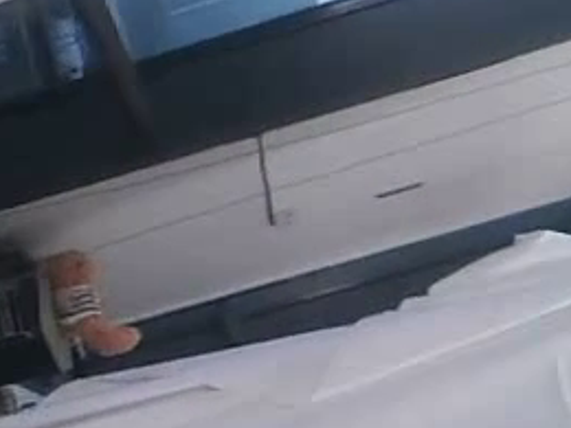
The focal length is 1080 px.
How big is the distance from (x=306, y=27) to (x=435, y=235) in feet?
3.35

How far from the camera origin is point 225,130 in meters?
2.02

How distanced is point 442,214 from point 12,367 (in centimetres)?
115.2

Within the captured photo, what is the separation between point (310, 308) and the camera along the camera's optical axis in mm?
3159

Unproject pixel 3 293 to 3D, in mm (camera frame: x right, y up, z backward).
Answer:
(-577, -161, -2160)

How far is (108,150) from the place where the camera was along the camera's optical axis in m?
2.04

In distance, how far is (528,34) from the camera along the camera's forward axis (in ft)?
6.78

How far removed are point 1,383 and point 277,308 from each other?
108.4cm

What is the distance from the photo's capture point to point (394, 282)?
3.19 meters

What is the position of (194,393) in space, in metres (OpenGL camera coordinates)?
(-0.164, -0.327, -1.944)

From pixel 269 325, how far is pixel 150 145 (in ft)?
3.98

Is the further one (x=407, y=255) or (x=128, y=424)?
(x=407, y=255)

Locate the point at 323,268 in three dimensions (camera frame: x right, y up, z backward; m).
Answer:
(0.102, -0.149, -2.947)

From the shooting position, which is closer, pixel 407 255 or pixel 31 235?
pixel 31 235

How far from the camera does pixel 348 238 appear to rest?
2.72 meters

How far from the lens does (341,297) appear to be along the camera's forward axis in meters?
3.17

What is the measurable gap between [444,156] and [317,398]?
0.73m

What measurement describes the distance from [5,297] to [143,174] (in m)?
0.40

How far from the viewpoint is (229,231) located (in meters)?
2.45

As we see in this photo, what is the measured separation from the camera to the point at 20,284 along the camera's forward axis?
7.105 ft
